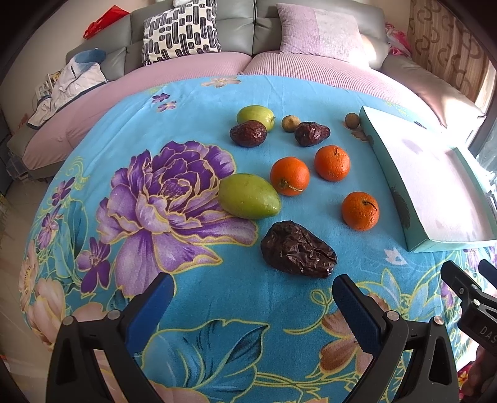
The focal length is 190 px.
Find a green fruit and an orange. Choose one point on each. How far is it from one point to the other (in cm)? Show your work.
Green fruit: pixel (247, 196), depth ≈ 14.4 cm
Orange: pixel (290, 175), depth ≈ 15.7 cm
Difference in the image plane ≈ 4.2 cm
Depth difference = 15.7 − 14.4 = 1.3 cm
Total distance = √(difference in the image plane² + depth difference²) = √(4.2² + 1.3²) = 4.4 cm
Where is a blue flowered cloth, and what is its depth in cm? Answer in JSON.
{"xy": [130, 209], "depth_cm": 16.5}
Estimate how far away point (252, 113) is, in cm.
20.9
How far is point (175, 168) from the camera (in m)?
0.191
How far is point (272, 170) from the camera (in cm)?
16.7
